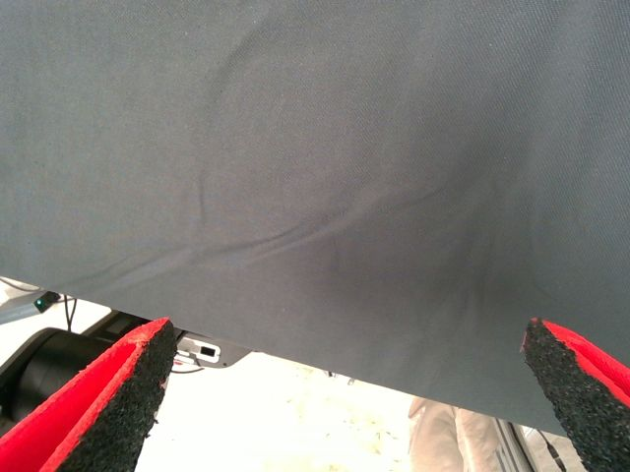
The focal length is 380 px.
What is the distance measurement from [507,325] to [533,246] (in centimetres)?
5.2

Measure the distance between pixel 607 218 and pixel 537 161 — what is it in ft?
0.165

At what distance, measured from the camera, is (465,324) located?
222 mm

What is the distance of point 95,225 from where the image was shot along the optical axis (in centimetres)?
21.2

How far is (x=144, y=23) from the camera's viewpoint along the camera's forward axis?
166mm

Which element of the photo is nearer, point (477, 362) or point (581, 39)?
point (581, 39)

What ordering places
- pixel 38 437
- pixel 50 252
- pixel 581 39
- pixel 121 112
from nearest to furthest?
1. pixel 38 437
2. pixel 581 39
3. pixel 121 112
4. pixel 50 252

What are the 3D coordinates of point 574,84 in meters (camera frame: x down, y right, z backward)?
(-0.070, 0.114, -0.165)

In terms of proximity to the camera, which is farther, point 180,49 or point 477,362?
point 477,362

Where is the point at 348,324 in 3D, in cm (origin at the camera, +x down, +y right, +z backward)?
(4.8, 2.0, -22.9)

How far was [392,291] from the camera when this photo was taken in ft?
0.711

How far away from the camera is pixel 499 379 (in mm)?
237

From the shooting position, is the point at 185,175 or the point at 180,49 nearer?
the point at 180,49

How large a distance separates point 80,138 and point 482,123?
0.198 metres

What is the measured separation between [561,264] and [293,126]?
0.520 ft

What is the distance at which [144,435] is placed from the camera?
0.260 feet

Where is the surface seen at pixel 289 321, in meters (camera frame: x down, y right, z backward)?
(0.047, -0.016, -0.231)

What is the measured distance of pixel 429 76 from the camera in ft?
0.549

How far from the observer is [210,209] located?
0.203m

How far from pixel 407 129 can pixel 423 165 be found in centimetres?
2.0

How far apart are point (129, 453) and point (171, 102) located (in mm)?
156

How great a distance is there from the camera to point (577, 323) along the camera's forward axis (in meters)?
0.215

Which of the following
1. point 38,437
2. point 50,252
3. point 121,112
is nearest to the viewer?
point 38,437
